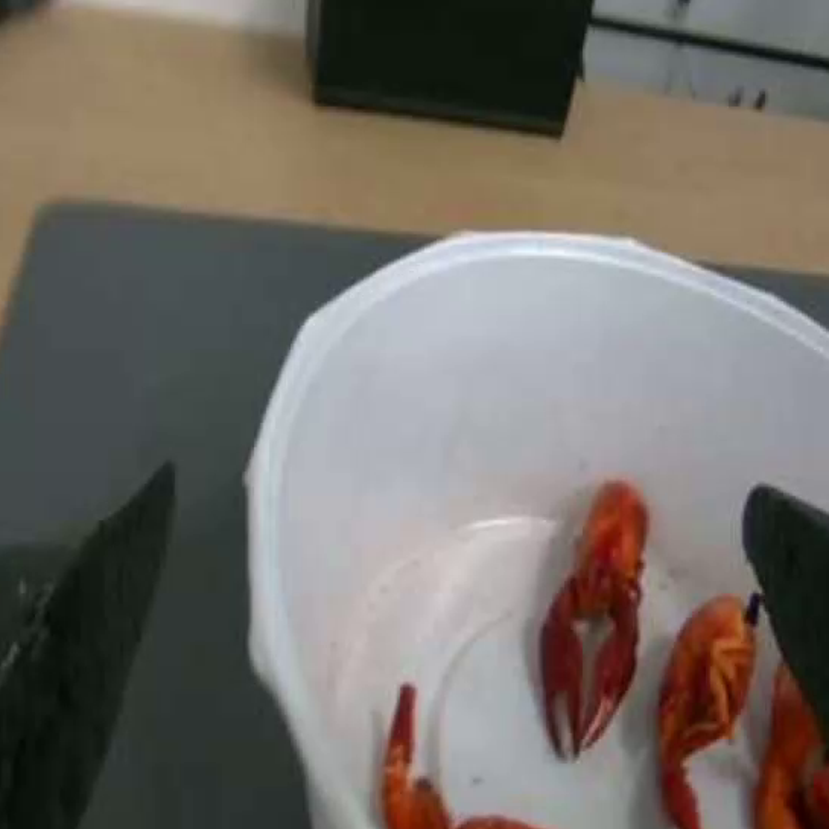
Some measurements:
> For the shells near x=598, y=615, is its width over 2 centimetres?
Yes
